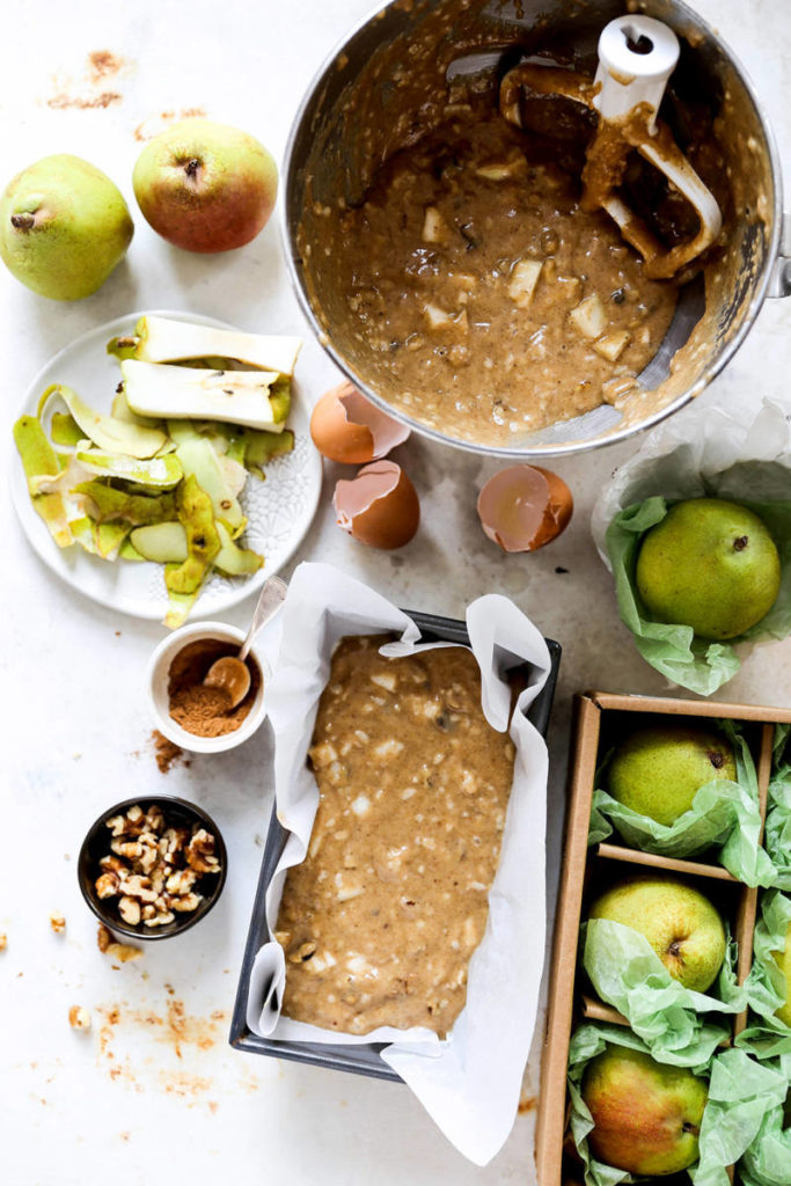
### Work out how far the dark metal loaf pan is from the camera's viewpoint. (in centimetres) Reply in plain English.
Relative to the camera, the dark metal loaf pan sits at a depth of 82.4 cm.

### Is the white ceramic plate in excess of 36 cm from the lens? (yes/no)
Yes

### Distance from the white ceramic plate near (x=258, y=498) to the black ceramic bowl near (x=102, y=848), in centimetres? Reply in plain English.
Going straight from the black ceramic bowl near (x=102, y=848) to the white ceramic plate near (x=258, y=498) covers 20.8 cm.

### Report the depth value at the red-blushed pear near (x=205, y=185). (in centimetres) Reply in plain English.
Seen from the camera, the red-blushed pear near (x=205, y=185) lies at a depth of 84.0 cm.

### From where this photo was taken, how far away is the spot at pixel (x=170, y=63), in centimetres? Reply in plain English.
From the lens, the spot at pixel (x=170, y=63) is about 89.7 cm away.

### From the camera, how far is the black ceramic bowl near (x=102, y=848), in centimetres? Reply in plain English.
The black ceramic bowl near (x=102, y=848) appears at a camera distance of 87.1 cm.

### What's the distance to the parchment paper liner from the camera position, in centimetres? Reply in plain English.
From the viewpoint of this photo, the parchment paper liner is 81.7 cm away.

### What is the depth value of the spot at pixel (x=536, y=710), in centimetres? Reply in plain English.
The camera depth at the spot at pixel (x=536, y=710) is 82.2 cm.

